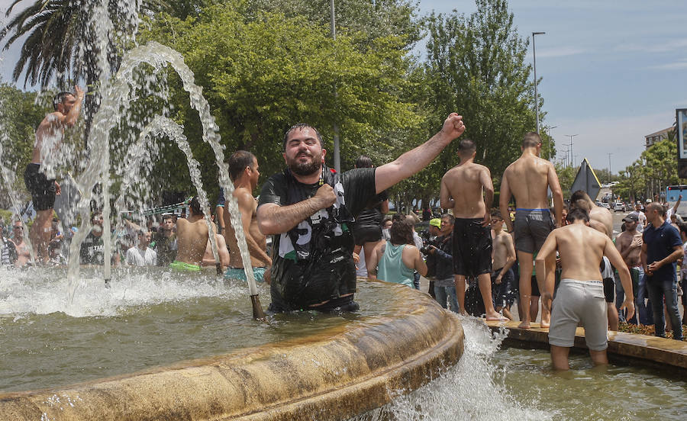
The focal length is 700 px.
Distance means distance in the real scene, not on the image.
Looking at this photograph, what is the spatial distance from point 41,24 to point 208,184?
847 centimetres

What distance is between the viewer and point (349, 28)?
104 ft

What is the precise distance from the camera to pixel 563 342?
5676 millimetres

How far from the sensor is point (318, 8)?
32.5 metres

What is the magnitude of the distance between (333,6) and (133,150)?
30.1 ft

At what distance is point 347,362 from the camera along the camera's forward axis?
9.91 feet

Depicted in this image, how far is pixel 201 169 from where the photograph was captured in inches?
1027

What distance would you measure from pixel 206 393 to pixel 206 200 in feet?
19.8

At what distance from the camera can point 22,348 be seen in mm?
3455

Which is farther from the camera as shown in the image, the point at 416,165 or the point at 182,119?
the point at 182,119

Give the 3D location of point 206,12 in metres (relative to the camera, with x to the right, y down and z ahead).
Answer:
(-5.48, -7.92, 28.08)

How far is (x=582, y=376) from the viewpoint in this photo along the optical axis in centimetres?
545

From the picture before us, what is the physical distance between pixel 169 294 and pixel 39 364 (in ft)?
10.1

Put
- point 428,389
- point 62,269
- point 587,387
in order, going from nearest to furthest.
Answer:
point 428,389 → point 587,387 → point 62,269

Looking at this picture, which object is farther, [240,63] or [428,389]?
[240,63]

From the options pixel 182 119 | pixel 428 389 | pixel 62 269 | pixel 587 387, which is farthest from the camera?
pixel 182 119

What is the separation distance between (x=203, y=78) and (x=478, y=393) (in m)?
21.2

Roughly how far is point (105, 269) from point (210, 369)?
4.25 metres

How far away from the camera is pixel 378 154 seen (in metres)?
32.6

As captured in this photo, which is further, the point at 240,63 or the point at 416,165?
the point at 240,63

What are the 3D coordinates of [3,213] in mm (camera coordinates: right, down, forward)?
(-9966, 101, 20578)

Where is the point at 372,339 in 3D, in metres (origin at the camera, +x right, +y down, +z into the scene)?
(0.13, 0.60, 3.26)

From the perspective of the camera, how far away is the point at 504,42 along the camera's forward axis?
4156cm
